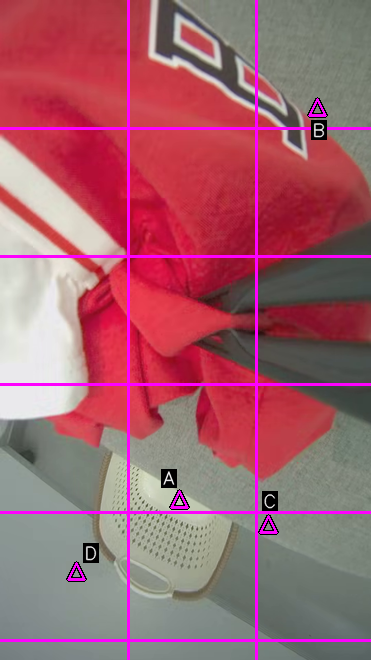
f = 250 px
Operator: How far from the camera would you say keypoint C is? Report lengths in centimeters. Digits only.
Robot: 16.8
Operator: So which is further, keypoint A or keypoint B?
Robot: keypoint A
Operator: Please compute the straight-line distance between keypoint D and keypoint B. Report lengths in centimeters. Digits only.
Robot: 66.6
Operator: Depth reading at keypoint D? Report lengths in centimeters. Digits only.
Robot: 42.2
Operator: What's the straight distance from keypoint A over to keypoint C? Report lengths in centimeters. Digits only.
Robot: 45.0
